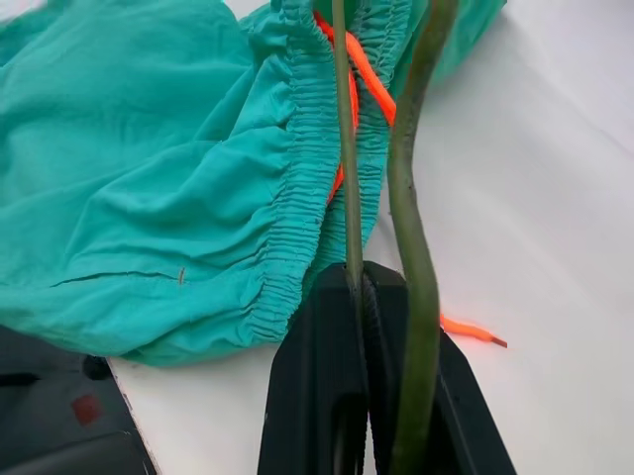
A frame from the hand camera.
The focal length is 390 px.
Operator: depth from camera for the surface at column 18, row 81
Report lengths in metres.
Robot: approx. 0.210 m
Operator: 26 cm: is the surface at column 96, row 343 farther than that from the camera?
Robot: no
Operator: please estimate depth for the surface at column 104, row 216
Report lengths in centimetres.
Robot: approx. 17.2 cm
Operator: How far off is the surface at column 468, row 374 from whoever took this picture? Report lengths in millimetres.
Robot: approx. 63 mm
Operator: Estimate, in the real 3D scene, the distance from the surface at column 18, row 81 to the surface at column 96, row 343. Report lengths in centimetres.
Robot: approx. 15.9 cm
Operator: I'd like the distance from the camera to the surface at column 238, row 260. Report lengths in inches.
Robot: approx. 6.0 in
